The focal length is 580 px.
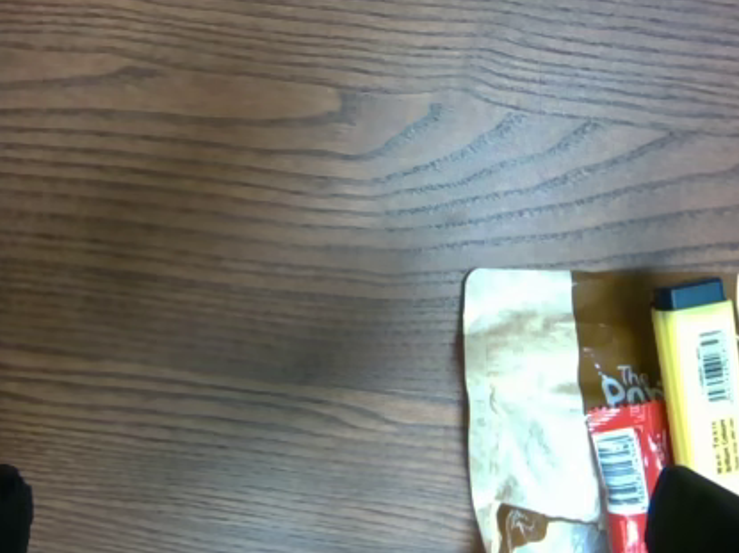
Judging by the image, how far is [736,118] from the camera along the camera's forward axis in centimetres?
24.2

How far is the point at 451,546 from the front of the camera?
0.264 metres

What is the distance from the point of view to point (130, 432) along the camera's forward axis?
0.811ft

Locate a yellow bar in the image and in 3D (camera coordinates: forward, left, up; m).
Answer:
[702,392], at (0.213, -0.118, -0.041)

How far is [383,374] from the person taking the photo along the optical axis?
0.249 metres

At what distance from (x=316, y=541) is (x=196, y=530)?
0.055 metres

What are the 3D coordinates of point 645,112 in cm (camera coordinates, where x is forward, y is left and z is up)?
(23.9, -10.9, 6.5)

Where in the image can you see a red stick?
(622, 489)

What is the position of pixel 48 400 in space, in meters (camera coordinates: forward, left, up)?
(0.243, 0.141, -0.055)

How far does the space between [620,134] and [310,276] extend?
13.7cm

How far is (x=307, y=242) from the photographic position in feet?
0.784

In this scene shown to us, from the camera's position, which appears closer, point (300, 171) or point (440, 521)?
point (300, 171)

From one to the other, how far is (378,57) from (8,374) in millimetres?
206

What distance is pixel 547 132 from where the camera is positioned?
0.238 meters

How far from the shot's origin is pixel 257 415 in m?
0.249

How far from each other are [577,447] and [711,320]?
6.7 cm

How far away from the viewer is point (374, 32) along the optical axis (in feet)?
0.749

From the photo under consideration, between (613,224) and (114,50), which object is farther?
(613,224)

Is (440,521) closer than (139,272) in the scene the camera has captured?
No
